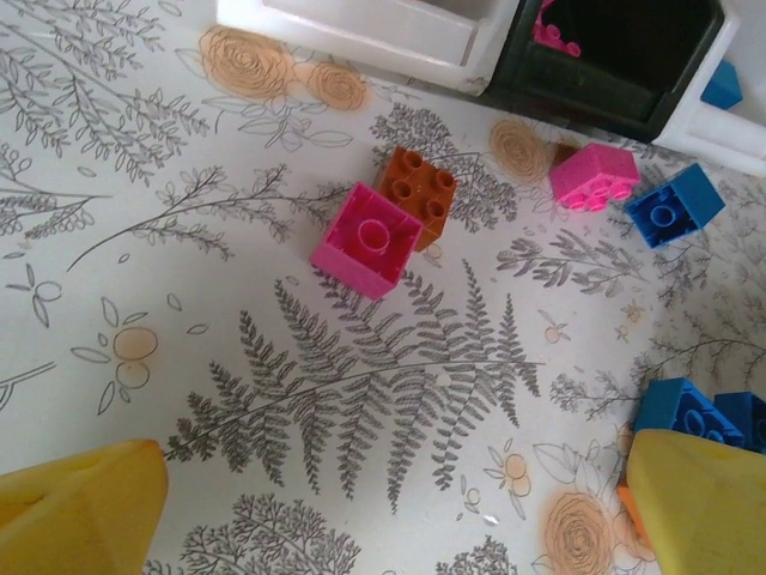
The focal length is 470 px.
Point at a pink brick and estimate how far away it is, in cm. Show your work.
Position in the image: (365, 248)
Endpoints: (346, 283), (393, 205)
Apparent size = sqrt((393 - 346)^2 + (283 - 205)^2) = 91 px
True size ≈ 3.5 cm
Distance from the camera = focal length * true size / apparent size = 470 * 3.5 / 91 = 18.1 cm
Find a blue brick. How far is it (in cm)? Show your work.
Position in the image: (679, 209)
Endpoints: (662, 186), (690, 231)
Apparent size = sqrt((690 - 662)^2 + (231 - 186)^2) = 53 px
True size ≈ 3.0 cm
Distance from the camera = focal length * true size / apparent size = 470 * 3.0 / 53 = 26.6 cm
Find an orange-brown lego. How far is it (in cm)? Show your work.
Position in the image: (421, 188)
Endpoints: (379, 178), (445, 218)
Apparent size = sqrt((445 - 379)^2 + (218 - 178)^2) = 77 px
True size ≈ 3.2 cm
Distance from the camera = focal length * true size / apparent size = 470 * 3.2 / 77 = 19.5 cm
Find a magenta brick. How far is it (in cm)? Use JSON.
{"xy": [600, 174], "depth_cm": 23.3}
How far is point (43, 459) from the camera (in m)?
0.133
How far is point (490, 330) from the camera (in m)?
0.214
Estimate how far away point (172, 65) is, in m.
0.187
